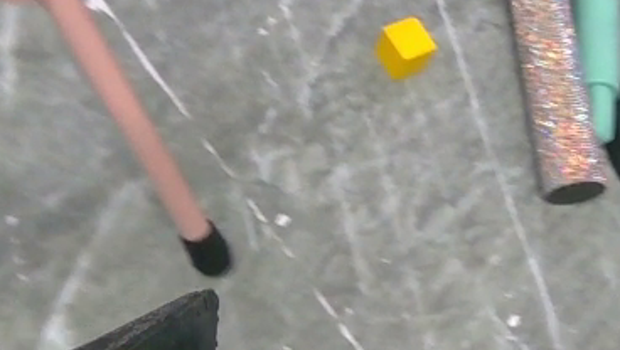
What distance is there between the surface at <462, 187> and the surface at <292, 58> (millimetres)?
128 millimeters
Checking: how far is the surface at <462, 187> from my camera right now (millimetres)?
436 millimeters
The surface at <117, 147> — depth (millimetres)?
405 millimeters
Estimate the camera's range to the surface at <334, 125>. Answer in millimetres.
437 millimeters
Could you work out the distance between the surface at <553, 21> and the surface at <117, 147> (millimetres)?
275 millimeters
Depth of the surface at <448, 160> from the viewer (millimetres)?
442 millimeters
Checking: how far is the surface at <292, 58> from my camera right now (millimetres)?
452 millimeters
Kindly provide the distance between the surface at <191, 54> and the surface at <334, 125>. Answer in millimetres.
89 millimeters
